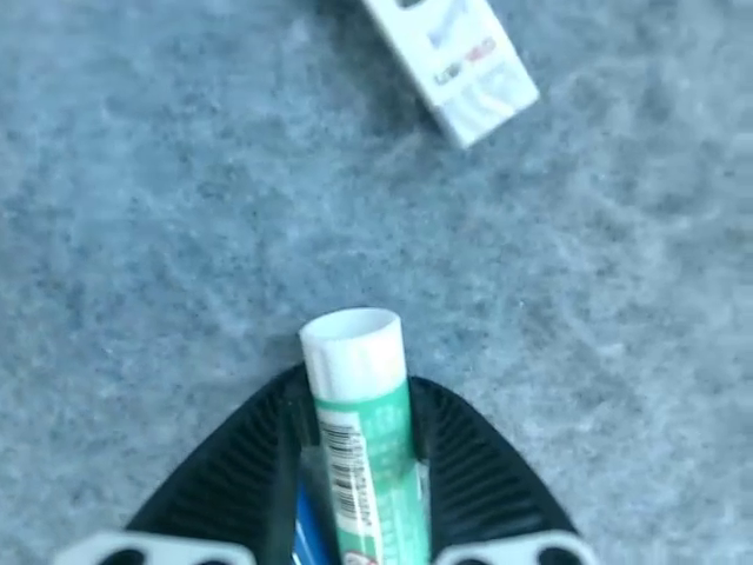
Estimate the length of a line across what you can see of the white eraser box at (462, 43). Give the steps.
True span ≈ 1.6 cm
Endpoints: (410, 76), (498, 21)
Span in pixels = √((498 − 410)² + (76 − 21)²) = 104 px
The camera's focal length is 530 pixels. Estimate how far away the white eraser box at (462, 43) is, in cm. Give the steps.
Distance from the camera = focal length × true span ÷ span in pixels = 530 × 1.6 ÷ 104 = 8.2 cm
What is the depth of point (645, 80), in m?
0.10
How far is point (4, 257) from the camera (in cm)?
10.8
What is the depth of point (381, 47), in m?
0.10
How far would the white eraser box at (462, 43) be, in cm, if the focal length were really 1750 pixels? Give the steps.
Distance from the camera = focal length × true span ÷ span in pixels = 1750 × 1.6 ÷ 104 = 26.9 cm
